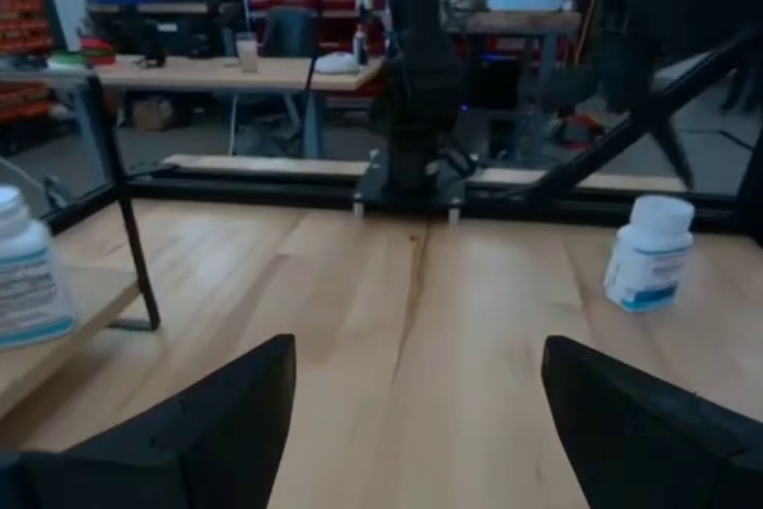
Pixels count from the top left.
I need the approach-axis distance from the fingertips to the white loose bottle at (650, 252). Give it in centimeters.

Still 25.1 cm.

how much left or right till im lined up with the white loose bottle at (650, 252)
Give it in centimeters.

Approximately 18.6 cm to the right.

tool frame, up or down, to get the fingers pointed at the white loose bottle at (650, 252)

Shift down.

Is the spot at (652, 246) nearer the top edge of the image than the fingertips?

Yes.

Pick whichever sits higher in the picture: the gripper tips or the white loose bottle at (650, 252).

In the picture, the white loose bottle at (650, 252) appears higher than the gripper tips.

